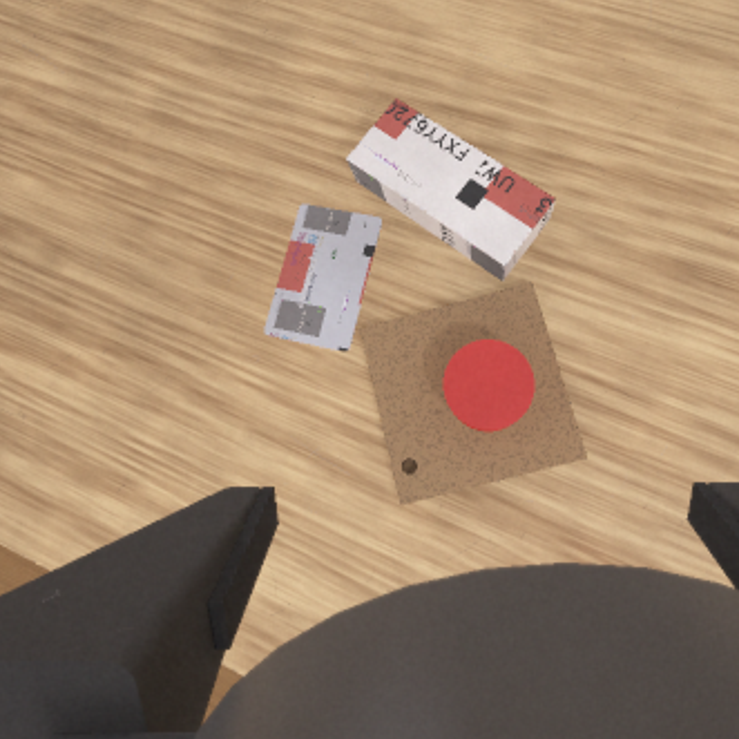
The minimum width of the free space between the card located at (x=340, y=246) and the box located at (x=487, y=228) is 1.0 cm.
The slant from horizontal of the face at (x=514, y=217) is 0 degrees.
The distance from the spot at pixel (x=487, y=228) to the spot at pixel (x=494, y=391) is 8.9 cm.
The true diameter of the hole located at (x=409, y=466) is 0.9 cm.
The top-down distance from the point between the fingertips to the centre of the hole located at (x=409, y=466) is 3.6 cm.
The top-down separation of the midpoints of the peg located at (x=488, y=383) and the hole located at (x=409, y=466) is 5.9 cm.
